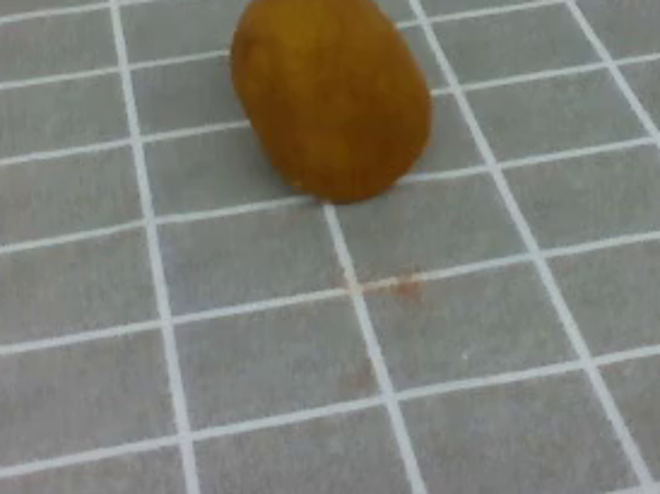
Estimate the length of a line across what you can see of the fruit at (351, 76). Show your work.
Real size ≈ 5.0 cm
Edges: (250, 127), (408, 48)
Size in pixels = √((408 - 250)² + (127 - 48)²) = 177 px
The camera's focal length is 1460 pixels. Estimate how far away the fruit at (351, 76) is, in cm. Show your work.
Distance from the camera = focal length × real size / size in pixels = 1460 × 5.0 / 177 = 41.2 cm
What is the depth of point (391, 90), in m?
0.405
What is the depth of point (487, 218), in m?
0.416
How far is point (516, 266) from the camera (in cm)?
40.0
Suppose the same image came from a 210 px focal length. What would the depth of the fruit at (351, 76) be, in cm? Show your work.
Distance from the camera = focal length × real size / size in pixels = 210 × 5.0 / 177 = 5.9 cm
